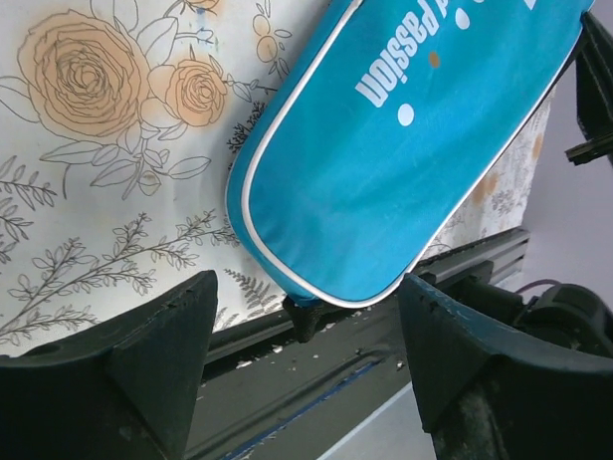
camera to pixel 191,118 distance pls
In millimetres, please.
160 millimetres or so.
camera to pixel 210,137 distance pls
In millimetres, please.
169 millimetres or so.
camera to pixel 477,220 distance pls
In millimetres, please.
456 millimetres or so.
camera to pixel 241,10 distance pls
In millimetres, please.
164 millimetres or so.
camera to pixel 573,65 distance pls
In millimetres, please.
582 millimetres or so.
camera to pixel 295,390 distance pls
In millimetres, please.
264 millimetres or so.
